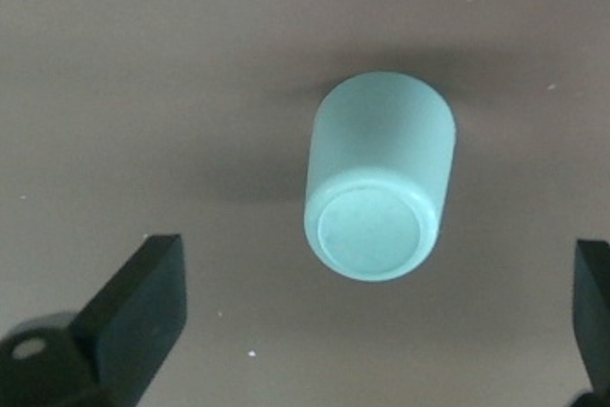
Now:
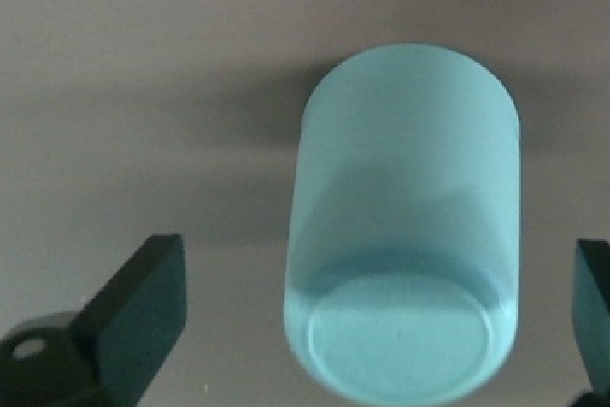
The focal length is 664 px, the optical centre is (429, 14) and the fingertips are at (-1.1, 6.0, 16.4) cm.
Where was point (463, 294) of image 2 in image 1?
[409, 207]
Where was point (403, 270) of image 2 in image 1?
[374, 189]
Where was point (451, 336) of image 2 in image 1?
[400, 233]
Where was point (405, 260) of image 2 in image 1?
[377, 185]
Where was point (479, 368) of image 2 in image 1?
[414, 254]
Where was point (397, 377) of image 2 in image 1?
[367, 257]
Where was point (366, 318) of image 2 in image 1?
[352, 218]
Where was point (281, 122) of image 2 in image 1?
[302, 116]
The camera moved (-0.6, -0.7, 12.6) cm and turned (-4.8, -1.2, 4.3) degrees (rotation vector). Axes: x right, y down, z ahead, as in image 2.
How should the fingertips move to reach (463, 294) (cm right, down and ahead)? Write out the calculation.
Match in image 1: (409, 207)
Lens distortion: small
Without the rotation = (409, 207) rotated by (4.8, 1.2, -4.3) degrees = (435, 148)
Disparity in y = 148 − 294 = -146 px
Pixels from centre = 148 − 14 = 134 px
Depth = (focal length × move down − pixels from centre × move ahead) ÷ disparity = (664 × (-0.7) − 134 × 12.6) ÷ (-146) = (-464.8 − 1688.4) ÷ (-146) = -2153.2 ÷ (-146) = 14.7 cm
Right of the camera = (x − centre x) × depth ÷ focal length = (463 − 429) × 14.7 ÷ 664 = 0.8 cm
Down from the camera = (y − centre y) × depth ÷ focal length = (294 − 14) × 14.7 ÷ 664 = 6.2 cm
From the fingertips = (right, down, depth) − fingertips = (0.8, 6.2, 14.7) − (-1.1, 6.0, 16.4) = (1.9, 0.2, -1.7) cm
Between the fingers? yes
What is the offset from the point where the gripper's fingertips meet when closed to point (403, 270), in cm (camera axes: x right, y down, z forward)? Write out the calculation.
Match in image 1: (374, 189)
Lens distortion: small
Without the rotation = (374, 189) rotated by (4.8, 1.2, -4.3) degrees = (400, 134)
Disparity in y = 134 − 270 = -136 px
Pixels from centre = 134 − 14 = 120 px
Depth = (focal length × move down − pixels from centre × move ahead) ÷ disparity = (664 × (-0.7) − 120 × 12.6) ÷ (-136) = (-464.8 − 1512) ÷ (-136) = -1976.8 ÷ (-136) = 14.5 cm
Right of the camera = (x − centre x) × depth ÷ focal length = (403 − 429) × 14.5 ÷ 664 = -0.6 cm
Down from the camera = (y − centre y) × depth ÷ focal length = (270 − 14) × 14.5 ÷ 664 = 5.6 cm
From the fingertips = (right, down, depth) − fingertips = (-0.6, 5.6, 14.5) − (-1.1, 6.0, 16.4) = (0.5, -0.4, -1.9) cm
Between the fingers? yes
